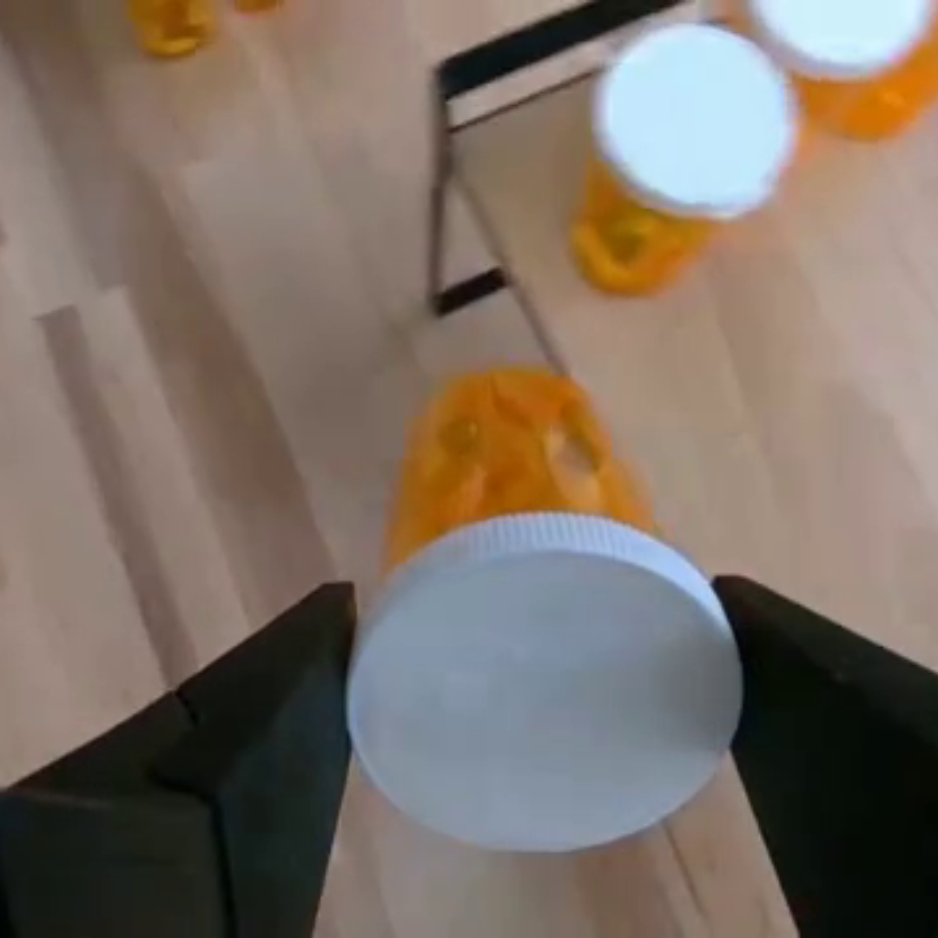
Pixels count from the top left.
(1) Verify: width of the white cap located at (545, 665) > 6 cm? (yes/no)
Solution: no
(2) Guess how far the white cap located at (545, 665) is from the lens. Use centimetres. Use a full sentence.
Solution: The white cap located at (545, 665) lies at roughly 9.5 cm from the camera.
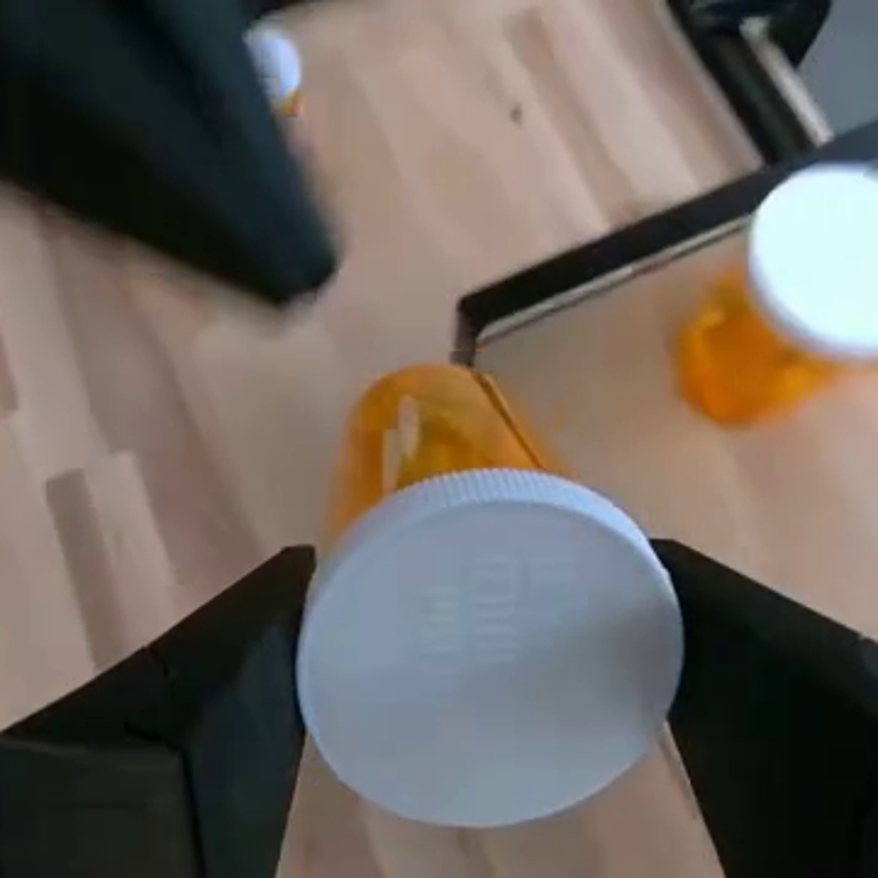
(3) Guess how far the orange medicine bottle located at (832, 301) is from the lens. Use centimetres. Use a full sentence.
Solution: The orange medicine bottle located at (832, 301) lies at roughly 16.3 cm from the camera.
